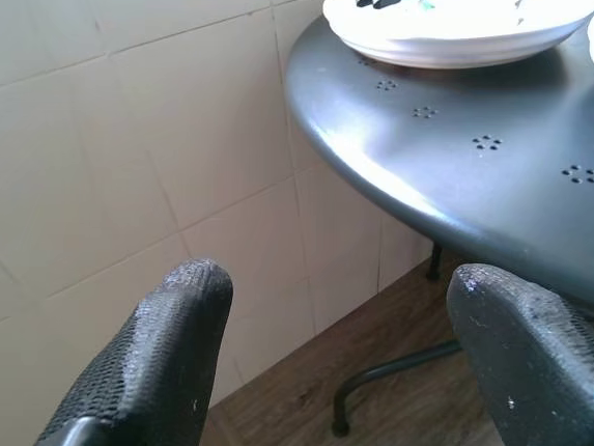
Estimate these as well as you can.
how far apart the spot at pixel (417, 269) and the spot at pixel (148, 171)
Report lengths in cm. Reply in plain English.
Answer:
Measured point to point, the spot at pixel (417, 269) and the spot at pixel (148, 171) are 76.4 centimetres apart.
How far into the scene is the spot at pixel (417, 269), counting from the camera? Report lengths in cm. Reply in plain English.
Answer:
In this image, the depth of the spot at pixel (417, 269) is roughly 107.4 centimetres.
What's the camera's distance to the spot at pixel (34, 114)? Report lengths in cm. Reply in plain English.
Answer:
The distance from the camera to the spot at pixel (34, 114) is 41.6 centimetres.
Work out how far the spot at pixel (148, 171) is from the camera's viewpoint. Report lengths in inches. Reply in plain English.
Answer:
Along the camera's viewing axis, the spot at pixel (148, 171) is 20.3 inches out.
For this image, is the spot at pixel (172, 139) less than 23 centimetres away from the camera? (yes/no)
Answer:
No.
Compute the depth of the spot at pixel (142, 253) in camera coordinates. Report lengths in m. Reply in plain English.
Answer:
From where the picture was taken, the spot at pixel (142, 253) is about 0.574 metres away.
